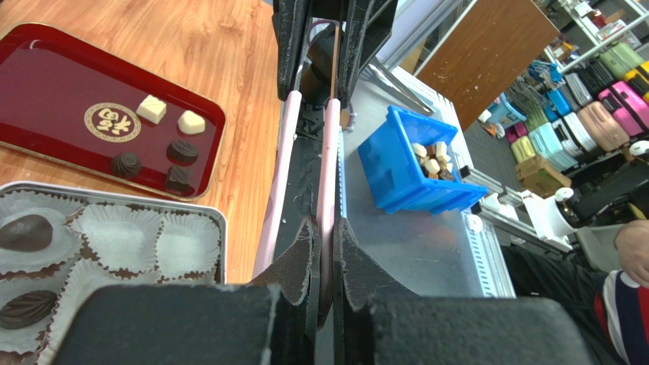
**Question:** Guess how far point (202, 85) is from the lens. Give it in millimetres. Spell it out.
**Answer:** Four hundred ninety millimetres

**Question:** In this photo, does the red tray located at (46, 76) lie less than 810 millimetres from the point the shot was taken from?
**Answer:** Yes

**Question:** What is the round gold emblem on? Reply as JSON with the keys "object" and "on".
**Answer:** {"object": "round gold emblem", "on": "red tray"}

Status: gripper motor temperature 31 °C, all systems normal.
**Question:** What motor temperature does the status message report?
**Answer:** The gripper motor temperature is reported as 31 °C.

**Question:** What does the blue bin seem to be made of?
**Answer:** Plastic

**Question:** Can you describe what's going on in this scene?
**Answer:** A gripper with dark jaws is held over a work area where a red tray with light and dark pieces sits beside a metal-coloured container lined with paper cups. To the right is a blue bin with more pieces in it, and beyond that a cluttered room with a row of colourful suitcases. Part of a person is visible at the right edge.

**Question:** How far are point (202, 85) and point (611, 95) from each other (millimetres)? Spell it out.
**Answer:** Four thousand two hundred fifty-five millimetres

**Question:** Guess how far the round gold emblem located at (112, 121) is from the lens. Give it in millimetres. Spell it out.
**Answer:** Three hundred seventy-nine millimetres

